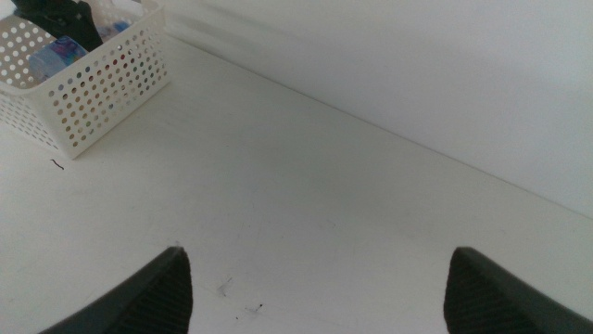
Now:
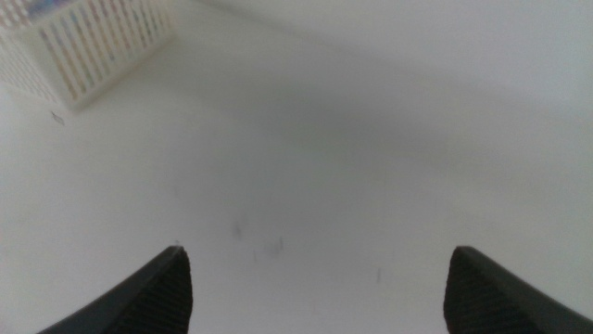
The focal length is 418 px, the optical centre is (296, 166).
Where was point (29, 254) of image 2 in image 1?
[32, 302]
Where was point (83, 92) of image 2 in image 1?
[83, 139]
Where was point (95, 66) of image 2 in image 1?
[95, 114]
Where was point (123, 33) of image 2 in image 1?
[122, 84]
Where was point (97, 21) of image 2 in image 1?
[100, 76]
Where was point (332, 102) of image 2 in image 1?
[311, 165]
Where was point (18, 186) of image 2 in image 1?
[20, 232]
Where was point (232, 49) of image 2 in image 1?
[223, 104]
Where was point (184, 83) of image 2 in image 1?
[178, 137]
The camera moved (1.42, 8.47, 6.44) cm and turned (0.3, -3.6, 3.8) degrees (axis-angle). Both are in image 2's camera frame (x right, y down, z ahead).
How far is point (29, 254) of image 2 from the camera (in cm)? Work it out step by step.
Same point in image 1: (32, 302)
Lens distortion: small
Without the rotation = (32, 302) rotated by (-0.3, 3.6, -3.8) degrees = (76, 315)
Disparity in y = 315 - 254 = 61 px
Pixels from centre = 315 - 166 = 149 px
Depth = (focal length * move down - pixels from centre * move ahead) / disparity = (418 * 8.47 - 149 * 6.44) / 61 = (3540.46 - 959.56) / 61 = 2580.9 / 61 = 42.3 cm
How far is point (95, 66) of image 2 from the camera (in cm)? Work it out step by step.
Same point in image 1: (95, 114)
Lens distortion: small
Without the rotation = (95, 114) rotated by (-0.3, 3.6, -3.8) degrees = (124, 130)
Disparity in y = 130 - 66 = 64 px
Pixels from centre = 130 - 166 = -36 px
Depth = (focal length * move down - pixels from centre * move ahead) / disparity = (418 * 8.47 - (-36) * 6.44) / 64 = (3540.46 - (-231.84)) / 64 = 3772.3 / 64 = 58.9 cm
